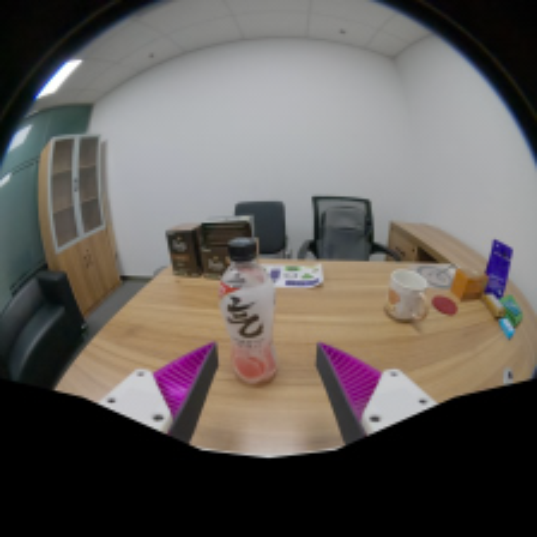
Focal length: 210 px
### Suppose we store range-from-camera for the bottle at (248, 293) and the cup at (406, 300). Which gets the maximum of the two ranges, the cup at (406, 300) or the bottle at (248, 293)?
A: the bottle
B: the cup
B

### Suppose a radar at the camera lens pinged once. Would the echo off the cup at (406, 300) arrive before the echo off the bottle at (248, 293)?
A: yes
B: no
B

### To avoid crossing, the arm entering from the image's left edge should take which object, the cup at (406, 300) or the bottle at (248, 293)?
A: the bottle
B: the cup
A

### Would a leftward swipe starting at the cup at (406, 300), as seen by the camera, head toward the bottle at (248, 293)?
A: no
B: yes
B

